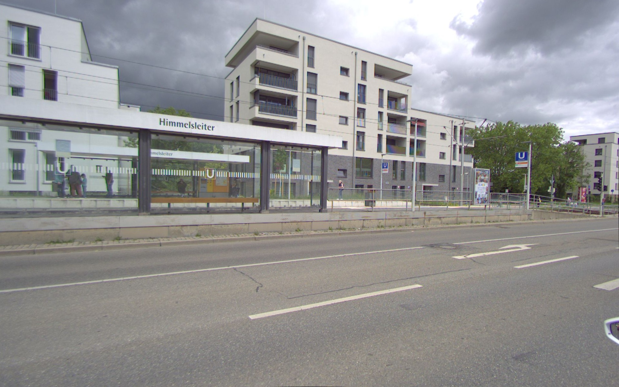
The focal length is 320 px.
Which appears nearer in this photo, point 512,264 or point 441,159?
point 512,264

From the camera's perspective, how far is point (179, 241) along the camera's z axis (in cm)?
879

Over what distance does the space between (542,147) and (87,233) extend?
7947 centimetres

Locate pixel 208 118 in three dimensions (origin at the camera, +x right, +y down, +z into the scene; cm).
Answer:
(-302, -217, 931)

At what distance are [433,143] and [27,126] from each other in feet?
157

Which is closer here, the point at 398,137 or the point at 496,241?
the point at 496,241

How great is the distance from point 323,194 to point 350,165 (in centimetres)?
2874

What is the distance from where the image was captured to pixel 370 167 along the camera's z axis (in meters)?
41.8

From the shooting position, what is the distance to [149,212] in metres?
9.03

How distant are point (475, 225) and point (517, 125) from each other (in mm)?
68661

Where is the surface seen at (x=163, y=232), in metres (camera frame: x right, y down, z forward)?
(-4.20, 1.00, 9.00)

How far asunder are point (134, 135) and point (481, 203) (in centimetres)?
2018

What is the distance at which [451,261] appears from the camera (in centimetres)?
721

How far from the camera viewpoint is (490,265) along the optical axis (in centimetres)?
687

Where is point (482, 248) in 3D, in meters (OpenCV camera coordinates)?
(4.80, 1.42, 8.93)

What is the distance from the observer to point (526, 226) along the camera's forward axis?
15.2 meters

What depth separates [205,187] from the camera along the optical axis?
21.5 meters

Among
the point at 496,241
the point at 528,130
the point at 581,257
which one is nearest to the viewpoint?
the point at 581,257

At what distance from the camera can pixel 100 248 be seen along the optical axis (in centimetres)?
782

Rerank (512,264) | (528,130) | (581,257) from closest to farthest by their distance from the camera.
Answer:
(512,264), (581,257), (528,130)

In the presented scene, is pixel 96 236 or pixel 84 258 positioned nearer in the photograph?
pixel 84 258

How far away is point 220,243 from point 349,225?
5.30 meters

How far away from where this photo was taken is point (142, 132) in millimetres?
8733
